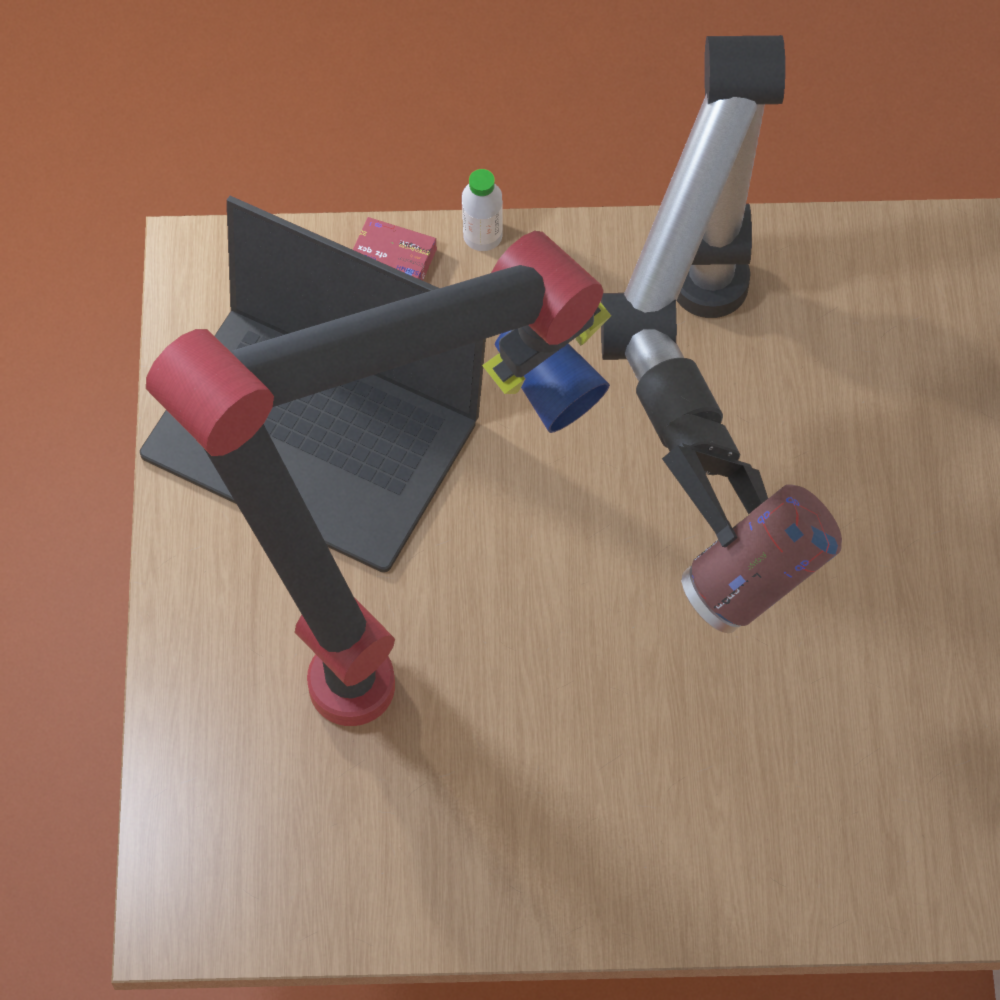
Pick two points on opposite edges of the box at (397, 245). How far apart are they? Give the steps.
Real size ≈ 9.3 cm
Edges: (362, 229), (431, 260)
Apparent size = √((431 − 362)² + (260 − 229)²) = 76 px
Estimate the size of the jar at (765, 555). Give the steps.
Real size ≈ 16.6 cm
Edges: (696, 611), (826, 507)
Apparent size = √((826 − 696)² + (611 − 507)²) = 166 px
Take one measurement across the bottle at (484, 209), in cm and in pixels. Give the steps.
Real size ≈ 4.6 cm
Edges: (462, 210), (501, 209)
Apparent size = √((501 − 462)² + (210 − 209)²) = 39 px
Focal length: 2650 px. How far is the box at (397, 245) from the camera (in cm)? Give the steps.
Distance = focal length × real size ÷ apparent size = 2650 × 9.3 ÷ 76 = 324.3 cm
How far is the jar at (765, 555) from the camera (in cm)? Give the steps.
Distance = focal length × real size ÷ apparent size = 2650 × 16.6 ÷ 166 = 265.0 cm
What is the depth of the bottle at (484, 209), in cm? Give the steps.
Distance = focal length × real size ÷ apparent size = 2650 × 4.6 ÷ 39 = 312.6 cm
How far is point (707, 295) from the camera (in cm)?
313.6
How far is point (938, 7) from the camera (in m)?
4.192
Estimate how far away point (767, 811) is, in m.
2.880
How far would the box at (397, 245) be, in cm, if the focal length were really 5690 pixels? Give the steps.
Distance = focal length × real size ÷ apparent size = 5690 × 9.3 ÷ 76 = 696.3 cm
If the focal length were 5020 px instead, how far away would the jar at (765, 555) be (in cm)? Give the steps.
Distance = focal length × real size ÷ apparent size = 5020 × 16.6 ÷ 166 = 502.0 cm
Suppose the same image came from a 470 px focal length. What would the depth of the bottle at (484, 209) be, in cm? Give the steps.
Distance = focal length × real size ÷ apparent size = 470 × 4.6 ÷ 39 = 55.4 cm
